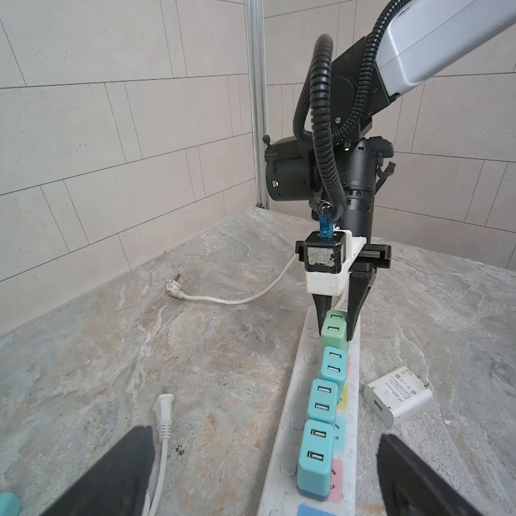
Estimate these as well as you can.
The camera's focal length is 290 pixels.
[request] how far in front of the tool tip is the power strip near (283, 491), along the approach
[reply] ~8.4 centimetres
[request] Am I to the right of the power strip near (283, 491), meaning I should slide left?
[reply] no
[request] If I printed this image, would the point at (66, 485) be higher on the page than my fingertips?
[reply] no
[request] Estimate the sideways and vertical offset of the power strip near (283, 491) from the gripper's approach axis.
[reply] right 1.4 centimetres / down 19.4 centimetres
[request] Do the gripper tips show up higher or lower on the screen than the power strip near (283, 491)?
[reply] higher
